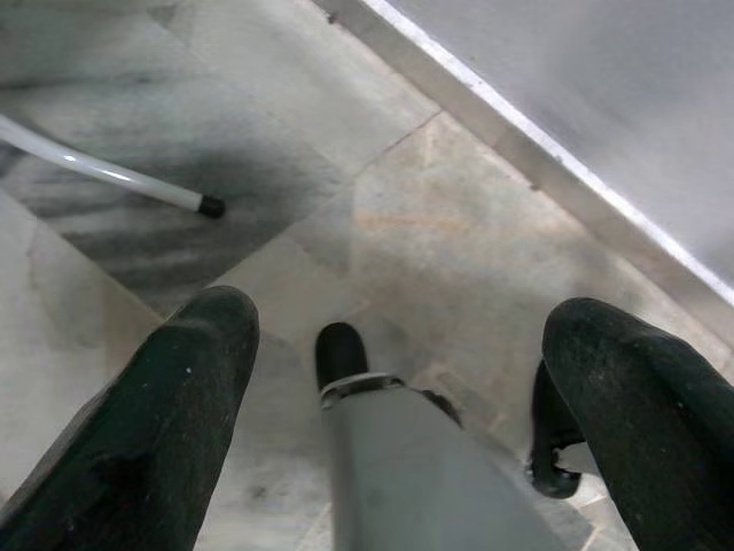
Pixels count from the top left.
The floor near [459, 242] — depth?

66.0 cm

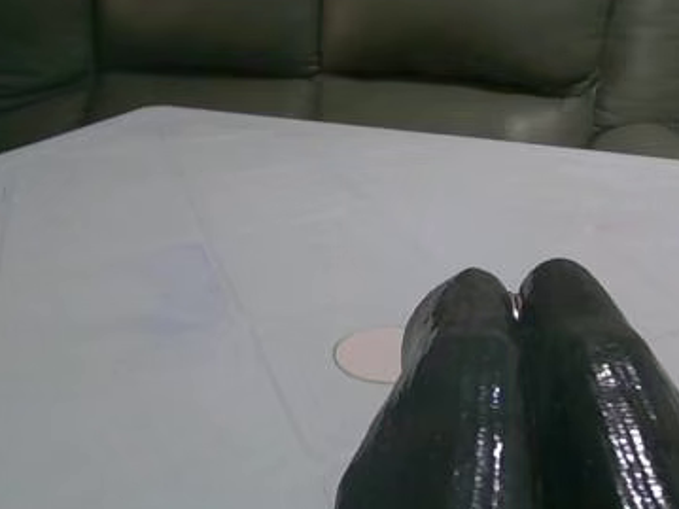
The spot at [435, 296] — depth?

9.9 cm

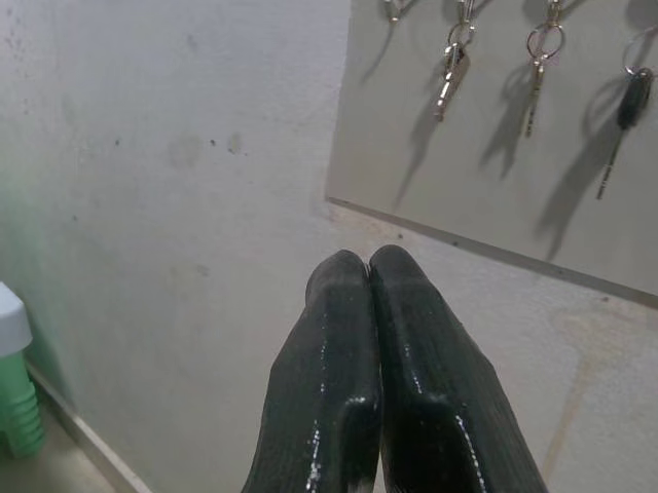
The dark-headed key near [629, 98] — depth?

25.9 cm

